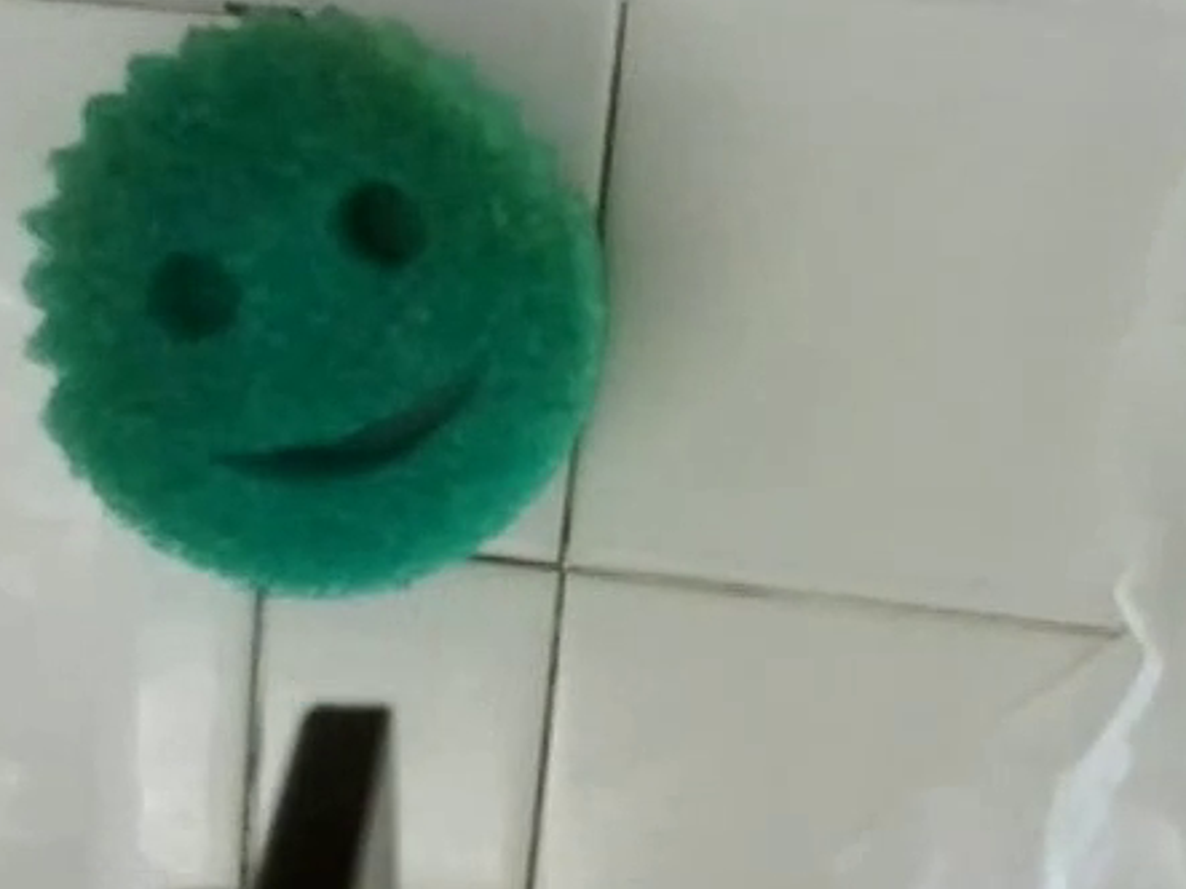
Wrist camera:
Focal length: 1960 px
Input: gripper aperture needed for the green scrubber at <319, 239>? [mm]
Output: Approximately 94mm.
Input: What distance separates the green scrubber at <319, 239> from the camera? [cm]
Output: It's roughly 31.9cm from the lens.
